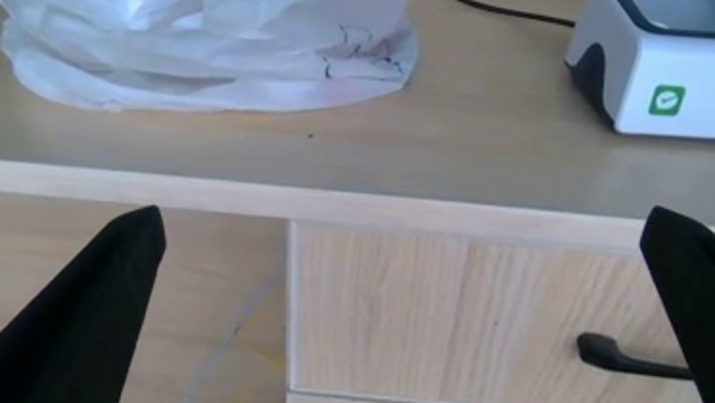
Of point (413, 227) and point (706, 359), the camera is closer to point (706, 359).
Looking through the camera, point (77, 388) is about 85 mm away.
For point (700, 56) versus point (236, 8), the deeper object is point (700, 56).
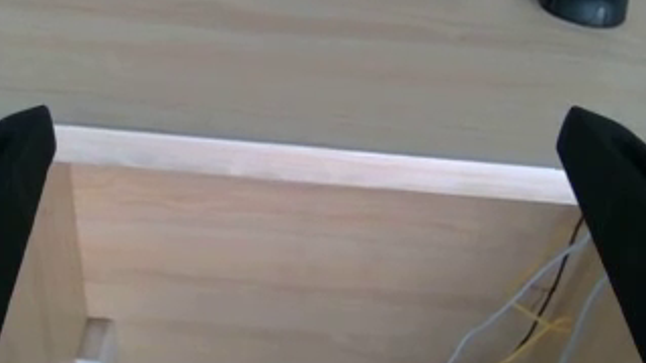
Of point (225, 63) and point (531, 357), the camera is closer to point (225, 63).
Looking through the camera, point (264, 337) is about 1110 mm away.
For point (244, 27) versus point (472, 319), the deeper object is point (472, 319).
